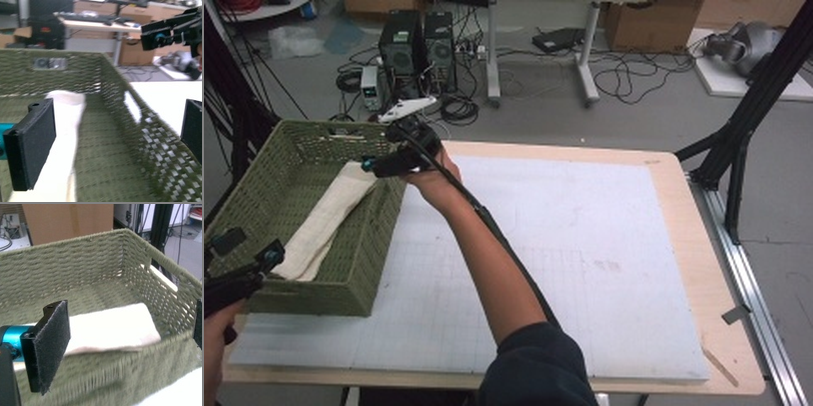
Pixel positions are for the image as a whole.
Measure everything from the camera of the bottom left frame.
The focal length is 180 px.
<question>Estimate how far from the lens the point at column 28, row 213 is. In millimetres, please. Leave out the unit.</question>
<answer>1408</answer>
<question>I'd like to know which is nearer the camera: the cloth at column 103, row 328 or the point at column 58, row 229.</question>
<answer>cloth at column 103, row 328</answer>
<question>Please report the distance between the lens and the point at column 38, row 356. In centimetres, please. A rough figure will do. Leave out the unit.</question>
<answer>7</answer>
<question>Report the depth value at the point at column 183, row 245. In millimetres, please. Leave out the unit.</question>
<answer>1984</answer>
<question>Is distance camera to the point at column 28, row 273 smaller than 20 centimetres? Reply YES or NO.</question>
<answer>NO.</answer>
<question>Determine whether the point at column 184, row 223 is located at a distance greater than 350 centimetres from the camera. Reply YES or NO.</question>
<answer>NO.</answer>
